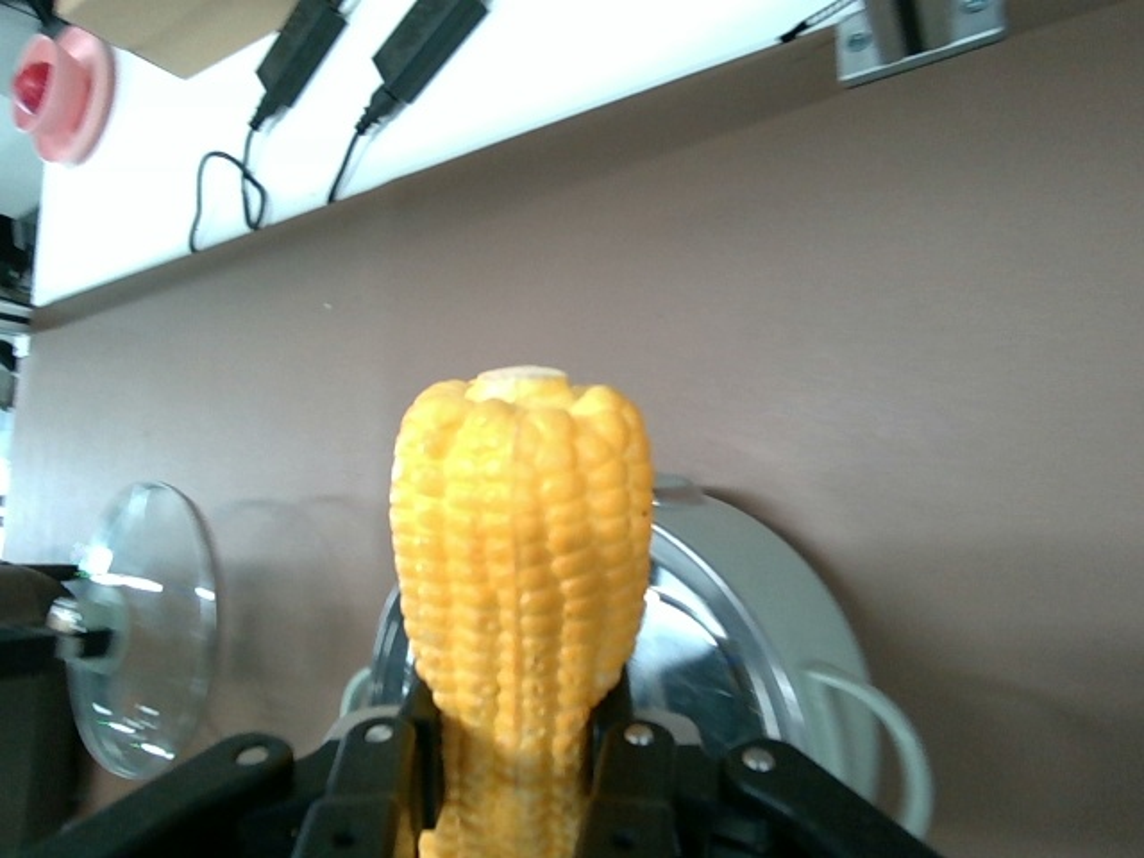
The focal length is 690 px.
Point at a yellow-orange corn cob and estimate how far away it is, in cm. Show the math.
Pixel: (522, 469)
Endpoints: (404, 612), (640, 612)
Apparent size = 640 - 404 = 236 px
Actual size ≈ 4.2 cm
Depth = focal length * actual size / apparent size = 690 * 4.2 / 236 = 12.3 cm
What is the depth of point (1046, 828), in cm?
31.8
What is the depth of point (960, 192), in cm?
36.6
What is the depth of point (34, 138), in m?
1.004
